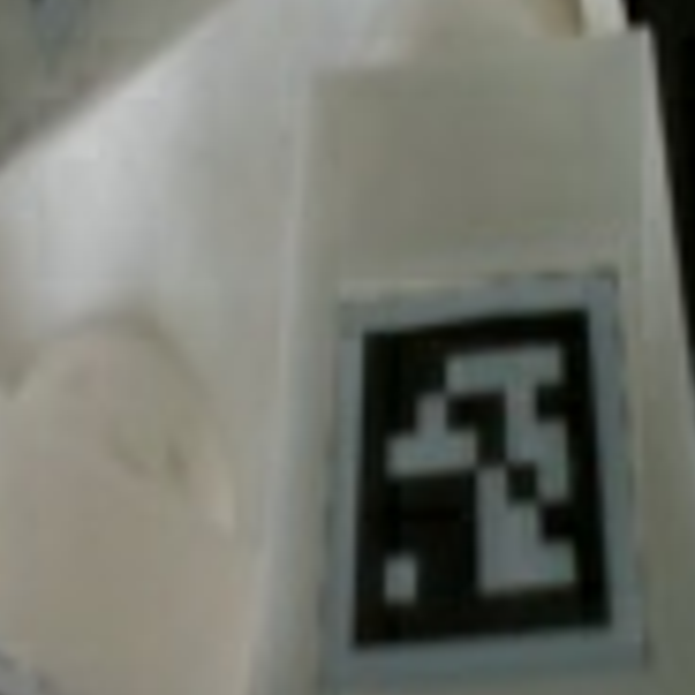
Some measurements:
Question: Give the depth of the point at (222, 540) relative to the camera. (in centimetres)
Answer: 14.4 centimetres

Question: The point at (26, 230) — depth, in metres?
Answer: 0.162 metres

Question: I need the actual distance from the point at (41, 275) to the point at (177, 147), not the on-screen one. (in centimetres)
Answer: 2.2 centimetres

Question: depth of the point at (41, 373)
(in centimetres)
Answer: 16.3 centimetres

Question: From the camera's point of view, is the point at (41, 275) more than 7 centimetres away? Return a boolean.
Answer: True

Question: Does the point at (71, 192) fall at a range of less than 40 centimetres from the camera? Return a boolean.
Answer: True

